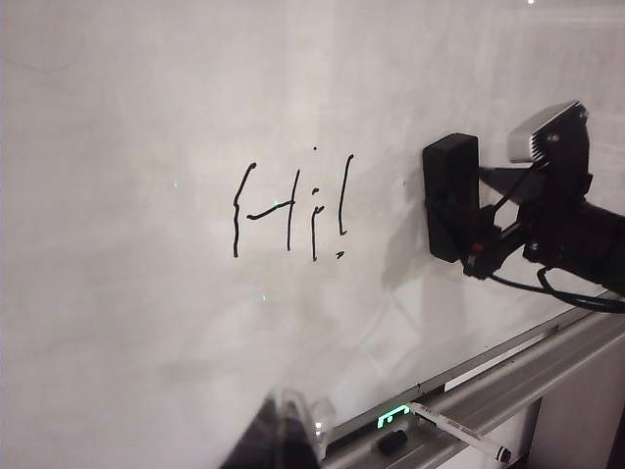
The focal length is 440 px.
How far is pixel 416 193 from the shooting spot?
429 mm

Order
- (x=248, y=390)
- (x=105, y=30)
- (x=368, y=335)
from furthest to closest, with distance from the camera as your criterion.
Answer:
(x=368, y=335) → (x=248, y=390) → (x=105, y=30)

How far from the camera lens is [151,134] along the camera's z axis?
0.283 metres

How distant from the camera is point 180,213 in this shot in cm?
31.0

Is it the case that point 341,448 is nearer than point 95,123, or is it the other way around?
point 95,123

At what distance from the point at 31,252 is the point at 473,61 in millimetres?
387

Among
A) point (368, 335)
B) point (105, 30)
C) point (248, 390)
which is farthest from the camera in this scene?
point (368, 335)

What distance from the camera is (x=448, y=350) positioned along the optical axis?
0.555 m

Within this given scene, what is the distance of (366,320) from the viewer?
45.2 centimetres

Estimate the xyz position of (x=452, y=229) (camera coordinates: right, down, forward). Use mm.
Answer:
(130, -5, 409)

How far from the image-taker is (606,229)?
0.332 metres

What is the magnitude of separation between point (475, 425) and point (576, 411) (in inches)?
41.03

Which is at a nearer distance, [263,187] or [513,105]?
[263,187]

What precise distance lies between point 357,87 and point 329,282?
170 millimetres

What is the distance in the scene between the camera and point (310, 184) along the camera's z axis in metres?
0.361

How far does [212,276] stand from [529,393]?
0.473m

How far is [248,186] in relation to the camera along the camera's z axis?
33.2 cm

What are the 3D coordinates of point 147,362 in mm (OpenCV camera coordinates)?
(-122, 95, 333)

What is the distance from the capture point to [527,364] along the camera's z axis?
2.117 feet

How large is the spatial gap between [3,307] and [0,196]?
2.67 inches

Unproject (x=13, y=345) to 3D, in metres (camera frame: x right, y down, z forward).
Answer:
(-0.184, 0.069, 0.278)

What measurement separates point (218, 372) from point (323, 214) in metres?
0.158

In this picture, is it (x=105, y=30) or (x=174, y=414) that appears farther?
(x=174, y=414)
